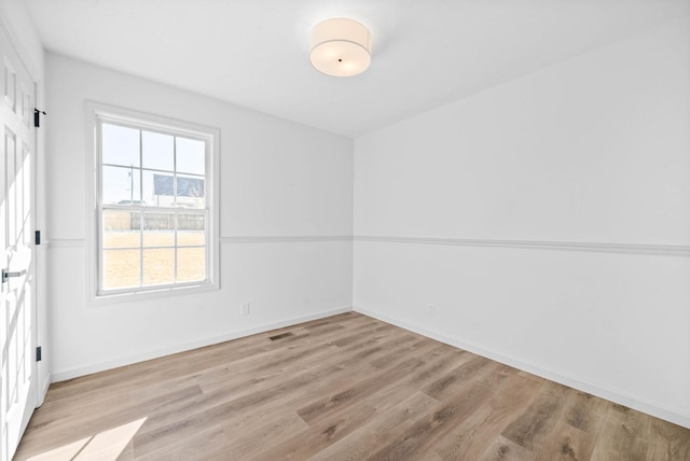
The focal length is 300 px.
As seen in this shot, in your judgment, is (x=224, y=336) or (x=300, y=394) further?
(x=224, y=336)

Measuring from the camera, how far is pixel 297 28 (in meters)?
1.97

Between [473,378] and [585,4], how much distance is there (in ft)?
8.72

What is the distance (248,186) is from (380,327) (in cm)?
226

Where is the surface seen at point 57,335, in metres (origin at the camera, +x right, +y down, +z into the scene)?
(-2.23, 0.82, 2.29)

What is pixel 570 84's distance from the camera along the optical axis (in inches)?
90.6

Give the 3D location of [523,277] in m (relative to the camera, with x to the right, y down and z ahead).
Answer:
(1.56, 0.41, 2.58)

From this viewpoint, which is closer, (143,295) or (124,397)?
(124,397)

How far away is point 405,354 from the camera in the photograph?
2.82 m

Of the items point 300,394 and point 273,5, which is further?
point 300,394

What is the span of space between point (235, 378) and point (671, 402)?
300 centimetres

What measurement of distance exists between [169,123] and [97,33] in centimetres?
81

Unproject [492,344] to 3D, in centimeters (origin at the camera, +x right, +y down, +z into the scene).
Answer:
(139, 107, 278)

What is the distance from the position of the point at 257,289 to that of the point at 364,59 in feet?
8.39

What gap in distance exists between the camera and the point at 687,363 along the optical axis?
1840 mm

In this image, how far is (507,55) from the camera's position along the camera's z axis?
2268 mm

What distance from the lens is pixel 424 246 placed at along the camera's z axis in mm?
3387

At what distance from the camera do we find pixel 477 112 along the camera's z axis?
9.50 feet

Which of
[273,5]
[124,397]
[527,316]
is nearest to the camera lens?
[273,5]

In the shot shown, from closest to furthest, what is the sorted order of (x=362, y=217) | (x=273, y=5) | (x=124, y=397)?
1. (x=273, y=5)
2. (x=124, y=397)
3. (x=362, y=217)

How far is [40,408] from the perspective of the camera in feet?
6.38

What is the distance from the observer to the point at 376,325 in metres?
3.64

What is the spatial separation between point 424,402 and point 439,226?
178cm
